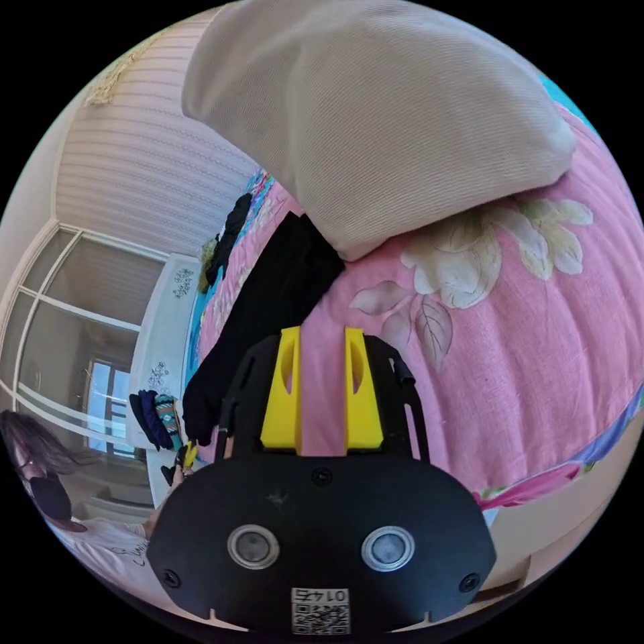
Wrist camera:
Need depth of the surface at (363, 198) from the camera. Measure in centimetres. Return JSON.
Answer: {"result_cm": 13.9}
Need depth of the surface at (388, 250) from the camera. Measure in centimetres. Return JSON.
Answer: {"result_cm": 18.0}
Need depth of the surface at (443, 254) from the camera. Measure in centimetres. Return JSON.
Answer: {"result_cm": 13.6}
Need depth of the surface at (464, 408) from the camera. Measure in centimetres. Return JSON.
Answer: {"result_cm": 10.7}
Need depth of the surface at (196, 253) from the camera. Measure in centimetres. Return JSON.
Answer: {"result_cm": 196.1}
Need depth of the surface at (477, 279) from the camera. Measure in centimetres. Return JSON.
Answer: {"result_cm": 11.3}
